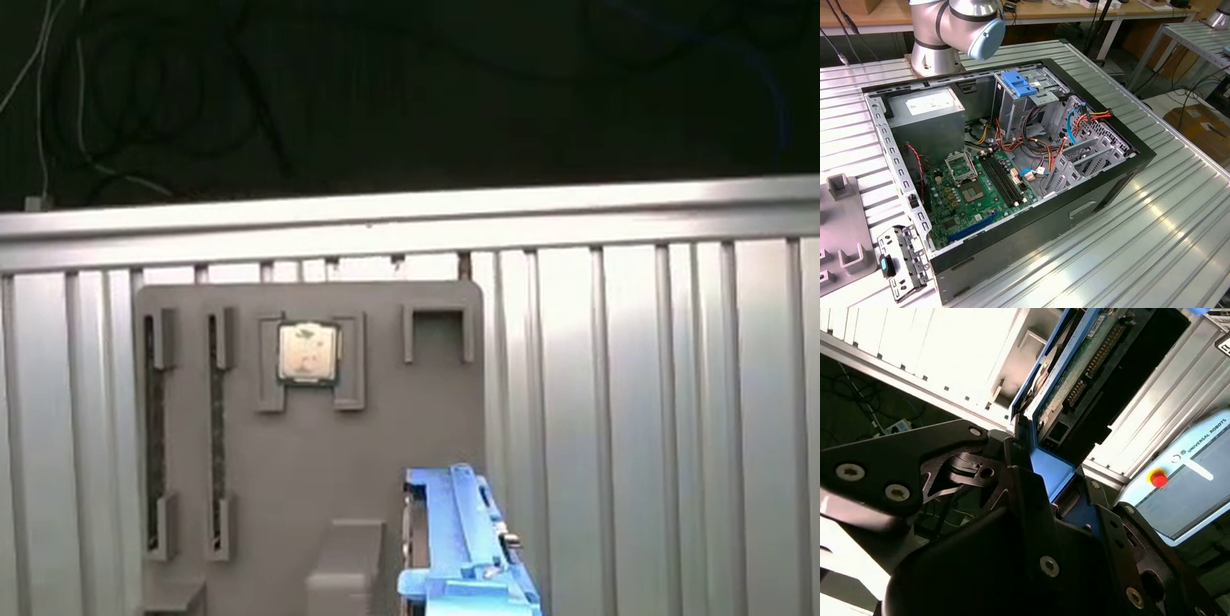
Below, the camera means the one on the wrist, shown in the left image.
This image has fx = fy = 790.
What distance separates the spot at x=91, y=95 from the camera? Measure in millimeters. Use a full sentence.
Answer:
From where the picture was taken, the spot at x=91, y=95 is about 1345 mm away.
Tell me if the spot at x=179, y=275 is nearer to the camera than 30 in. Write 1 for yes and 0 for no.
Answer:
1
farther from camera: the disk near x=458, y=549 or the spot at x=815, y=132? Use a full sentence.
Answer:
Of the disk near x=458, y=549 and the spot at x=815, y=132, the one farther from the camera is the spot at x=815, y=132.
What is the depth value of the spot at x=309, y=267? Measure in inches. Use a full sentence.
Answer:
The spot at x=309, y=267 appears at a camera distance of 18.8 in.
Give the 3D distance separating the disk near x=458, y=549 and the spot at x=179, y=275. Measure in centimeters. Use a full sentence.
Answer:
Measured point to point, the disk near x=458, y=549 and the spot at x=179, y=275 are 34.9 cm apart.
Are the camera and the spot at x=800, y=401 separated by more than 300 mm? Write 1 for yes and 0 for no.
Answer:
1
